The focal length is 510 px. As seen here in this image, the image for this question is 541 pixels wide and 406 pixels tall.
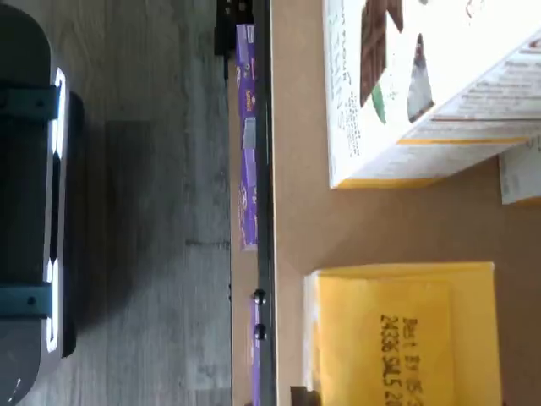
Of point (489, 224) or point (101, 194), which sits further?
point (101, 194)

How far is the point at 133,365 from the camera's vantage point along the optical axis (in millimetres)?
933

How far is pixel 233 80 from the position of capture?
0.948 meters

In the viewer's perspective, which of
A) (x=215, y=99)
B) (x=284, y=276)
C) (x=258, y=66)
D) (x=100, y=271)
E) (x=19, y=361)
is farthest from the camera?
(x=215, y=99)

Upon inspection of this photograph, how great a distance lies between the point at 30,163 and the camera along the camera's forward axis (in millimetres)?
633

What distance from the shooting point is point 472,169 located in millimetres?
278

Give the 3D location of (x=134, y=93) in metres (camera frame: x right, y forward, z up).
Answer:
(-0.280, 1.004, 0.233)

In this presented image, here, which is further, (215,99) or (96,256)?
(215,99)

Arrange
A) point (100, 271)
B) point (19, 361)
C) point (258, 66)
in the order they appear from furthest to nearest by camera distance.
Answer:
point (100, 271), point (19, 361), point (258, 66)

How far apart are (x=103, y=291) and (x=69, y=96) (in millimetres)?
358

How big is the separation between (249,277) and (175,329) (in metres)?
0.180

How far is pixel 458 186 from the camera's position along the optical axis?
275 mm

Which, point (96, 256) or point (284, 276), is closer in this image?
point (284, 276)

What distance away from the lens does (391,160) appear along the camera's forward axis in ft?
0.663

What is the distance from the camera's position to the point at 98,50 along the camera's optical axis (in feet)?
3.303

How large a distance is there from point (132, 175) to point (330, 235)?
0.784 metres

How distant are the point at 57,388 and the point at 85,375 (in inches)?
2.02

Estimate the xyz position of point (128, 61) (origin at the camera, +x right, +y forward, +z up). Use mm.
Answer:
(-295, 1011, 297)

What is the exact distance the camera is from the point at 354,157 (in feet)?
0.712

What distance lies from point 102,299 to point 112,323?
0.047 m

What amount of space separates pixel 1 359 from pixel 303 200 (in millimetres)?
510

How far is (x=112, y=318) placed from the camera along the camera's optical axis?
3.084ft

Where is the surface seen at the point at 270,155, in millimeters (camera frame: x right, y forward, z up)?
(-4, 275, 31)
